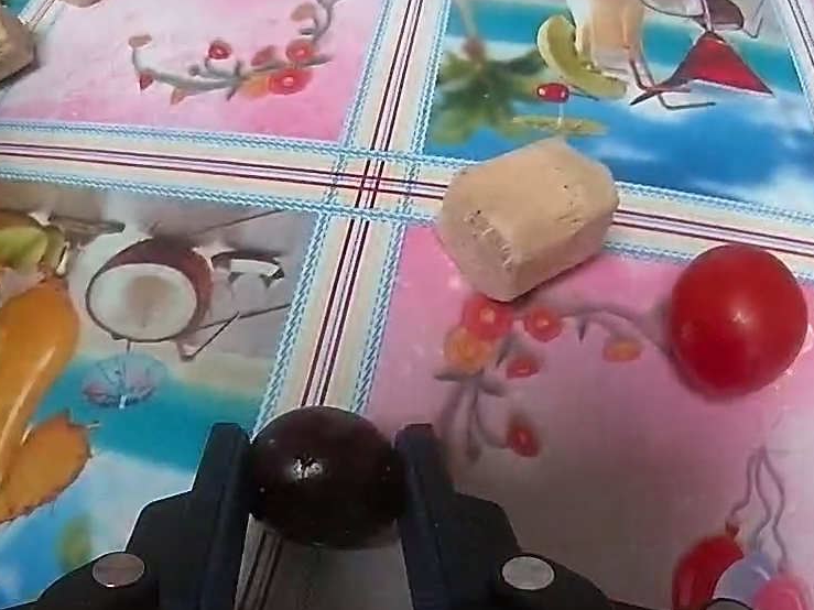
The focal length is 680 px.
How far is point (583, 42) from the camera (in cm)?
19.0
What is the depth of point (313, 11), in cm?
21.2
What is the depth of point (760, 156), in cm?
15.9
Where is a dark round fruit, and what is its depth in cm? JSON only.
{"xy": [322, 474], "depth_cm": 10.5}
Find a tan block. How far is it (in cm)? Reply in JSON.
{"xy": [524, 215], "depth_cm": 12.7}
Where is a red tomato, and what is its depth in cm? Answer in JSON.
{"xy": [738, 314], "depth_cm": 11.4}
